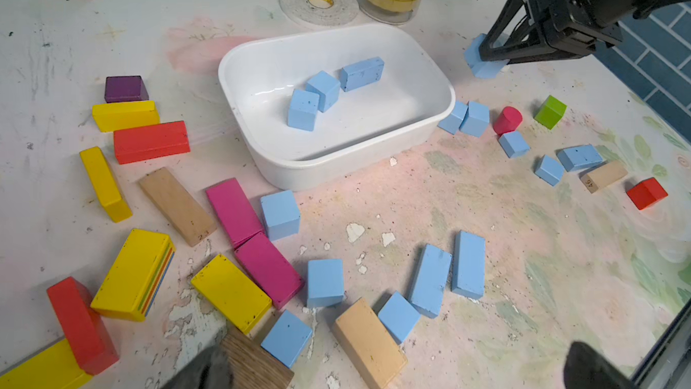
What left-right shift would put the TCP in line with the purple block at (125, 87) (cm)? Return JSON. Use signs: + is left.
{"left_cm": 26.7}
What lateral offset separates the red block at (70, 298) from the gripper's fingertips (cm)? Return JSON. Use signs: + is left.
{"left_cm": 22.3}
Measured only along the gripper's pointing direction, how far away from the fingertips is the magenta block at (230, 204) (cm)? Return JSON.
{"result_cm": 20.0}
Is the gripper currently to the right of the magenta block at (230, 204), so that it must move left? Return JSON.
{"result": true}
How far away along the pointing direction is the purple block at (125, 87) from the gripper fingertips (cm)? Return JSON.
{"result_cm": 26.9}
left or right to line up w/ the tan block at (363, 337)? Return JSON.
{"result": "left"}
